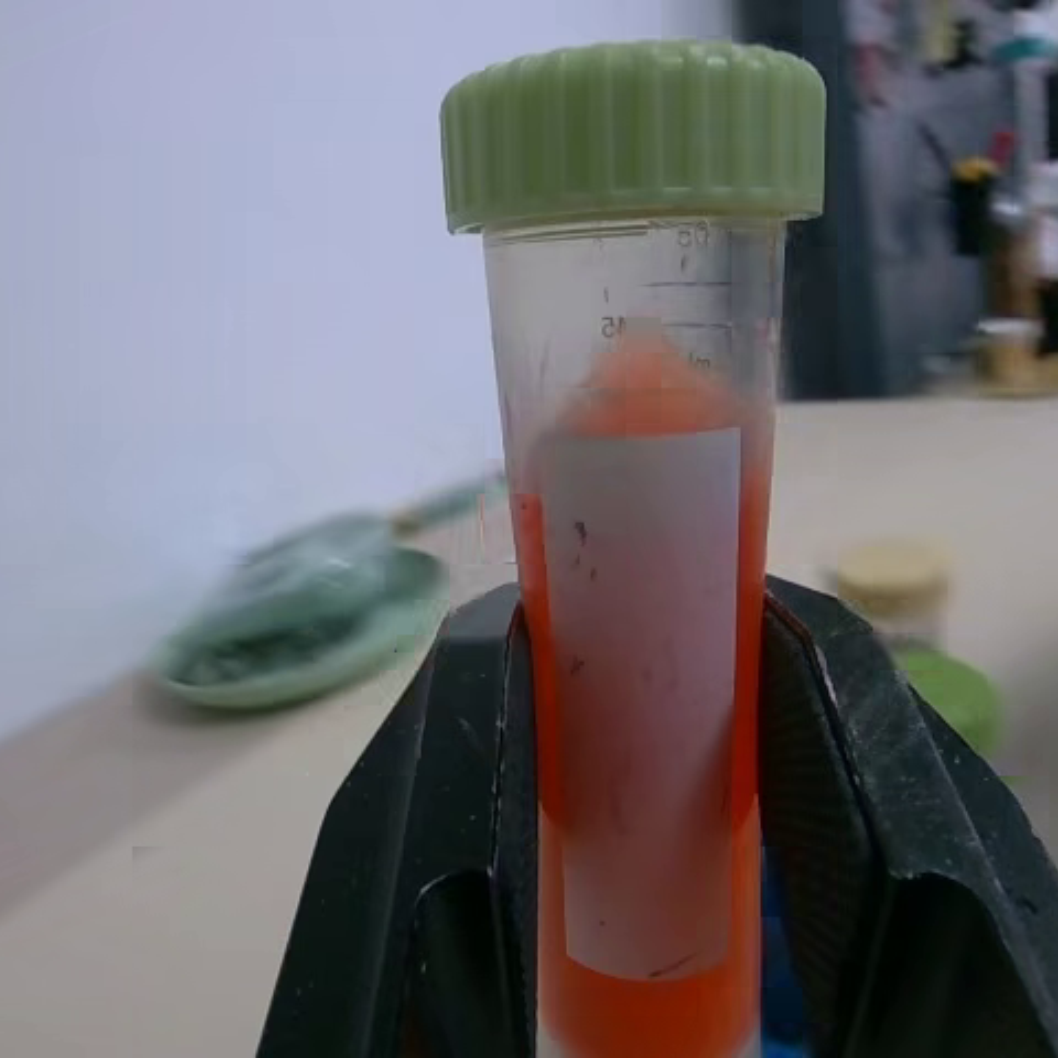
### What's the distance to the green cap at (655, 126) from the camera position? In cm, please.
6.7 cm

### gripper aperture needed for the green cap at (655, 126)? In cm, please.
1.3 cm

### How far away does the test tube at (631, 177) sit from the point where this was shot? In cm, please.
6.8 cm

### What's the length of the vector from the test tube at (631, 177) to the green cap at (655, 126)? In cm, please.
0.4 cm

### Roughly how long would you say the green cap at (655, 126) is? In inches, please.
1.3 in

